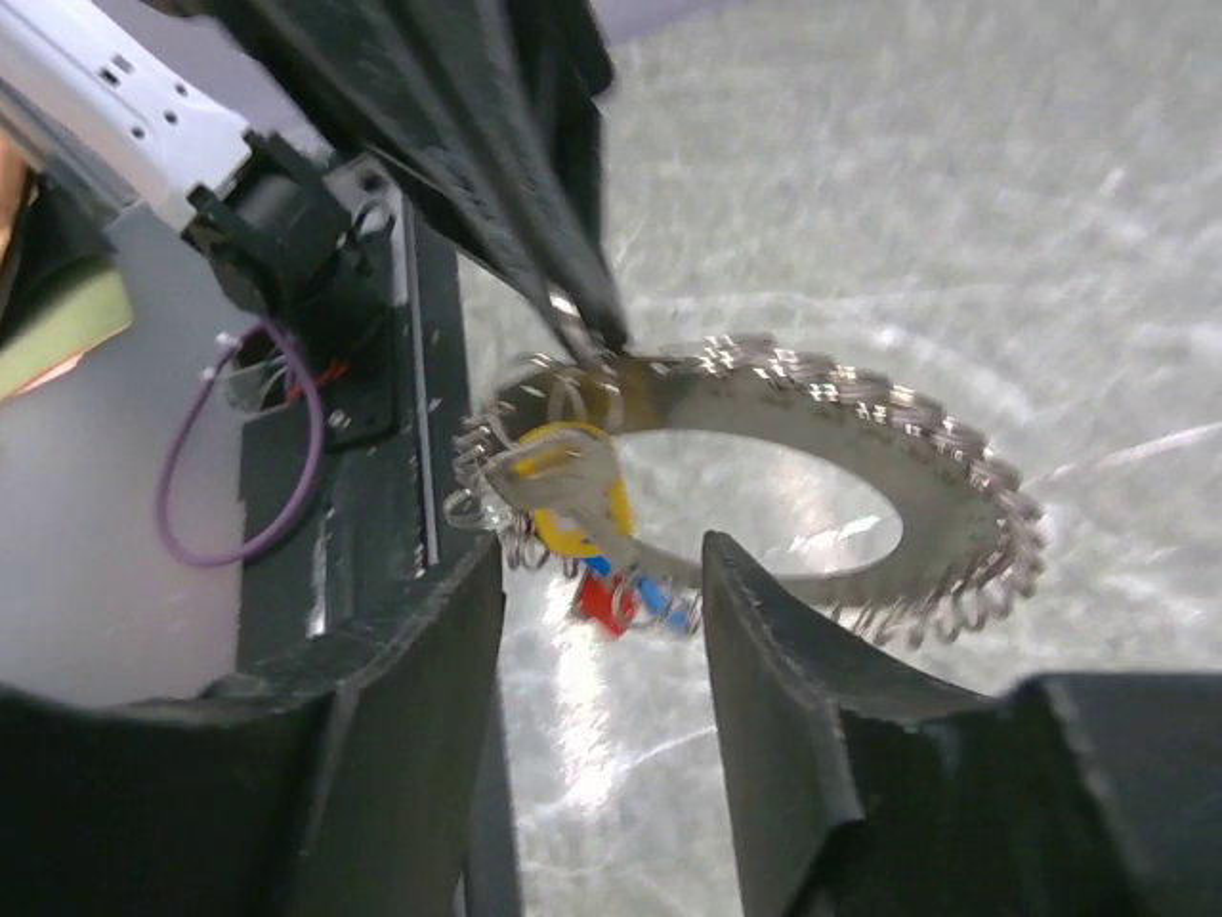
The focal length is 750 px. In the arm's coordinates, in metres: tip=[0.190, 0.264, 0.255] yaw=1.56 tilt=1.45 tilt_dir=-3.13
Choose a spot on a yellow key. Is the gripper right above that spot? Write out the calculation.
Yellow key: at (562, 535)
Spot straight below the gripper: (723, 768)
Error right in the picture ≈ -0.012 m
Error up in the picture ≈ 0.011 m
Picture right, in the arm's axes = (cos(yaw), sin(yaw)) = (cos(1.56), sin(1.56)) = (0.011, 1.000)
Picture up, in the arm's axes = (-sin(yaw), cos(yaw)) = (-1.000, 0.011)
Move = error right × picture right + error up × picture up = -0.012 × (0.011, 1.000) + 0.011 × (-1.000, 0.011) = (-0.011, -0.012) m
Target = tip + move = (0.190, 0.264) + (-0.011, -0.012) = (0.179, 0.252) m
Length of the move = √((-0.011)² + (-0.012)²) = 0.016 m
Lined up (within 0.02 m)? 0.016 < 0.02, so yes
